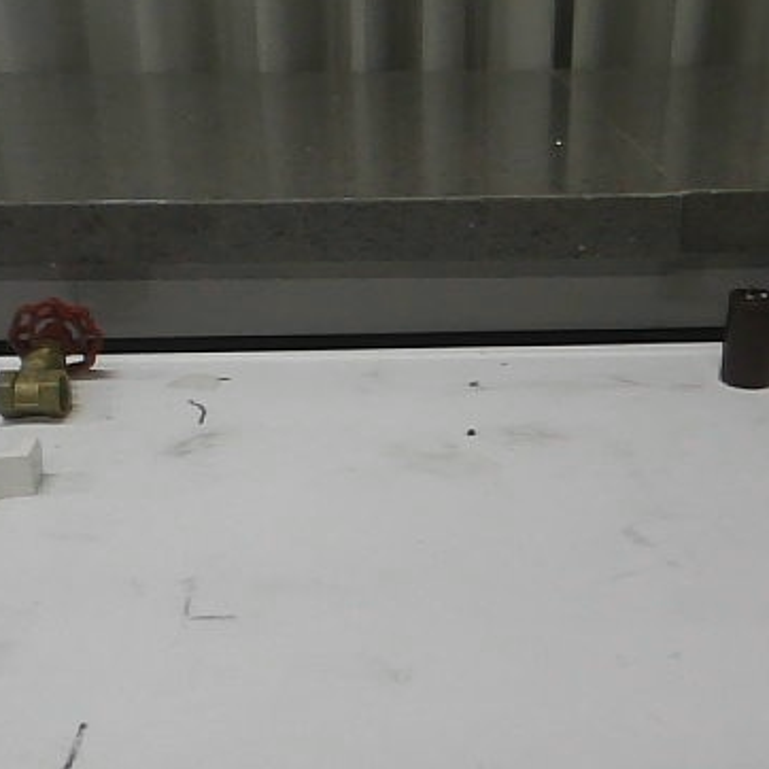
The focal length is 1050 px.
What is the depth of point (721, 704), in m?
0.355
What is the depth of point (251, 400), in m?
0.595
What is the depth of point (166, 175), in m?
1.262
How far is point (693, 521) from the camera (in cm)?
46.4
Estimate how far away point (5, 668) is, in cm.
37.8
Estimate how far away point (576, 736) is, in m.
0.341
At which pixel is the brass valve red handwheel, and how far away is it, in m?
(54, 336), 0.600 m
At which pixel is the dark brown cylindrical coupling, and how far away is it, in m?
(750, 317), 0.576 m
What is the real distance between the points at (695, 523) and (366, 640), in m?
0.164
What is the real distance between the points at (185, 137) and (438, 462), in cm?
86.5
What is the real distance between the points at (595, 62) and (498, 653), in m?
0.994
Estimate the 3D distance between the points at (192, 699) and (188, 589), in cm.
6.9
